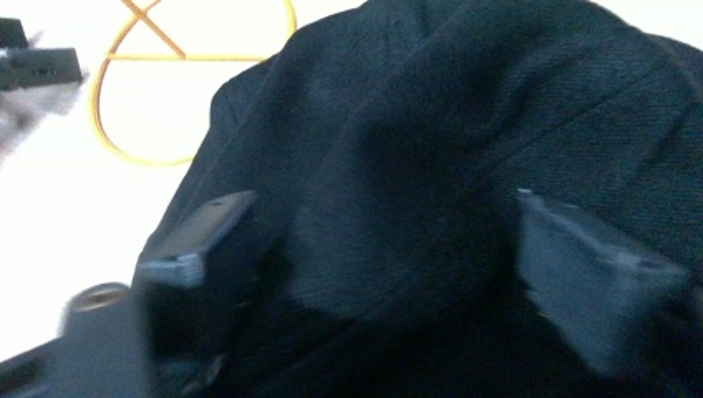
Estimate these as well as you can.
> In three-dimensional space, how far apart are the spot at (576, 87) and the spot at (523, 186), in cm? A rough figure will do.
Straight line: 3 cm.
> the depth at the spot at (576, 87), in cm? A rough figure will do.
The spot at (576, 87) sits about 10 cm away.
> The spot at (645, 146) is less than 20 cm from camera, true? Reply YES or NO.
YES
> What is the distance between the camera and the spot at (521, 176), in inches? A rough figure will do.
That's 4 in.
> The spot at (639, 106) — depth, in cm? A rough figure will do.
About 10 cm from the camera.
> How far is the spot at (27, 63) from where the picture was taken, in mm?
About 241 mm from the camera.
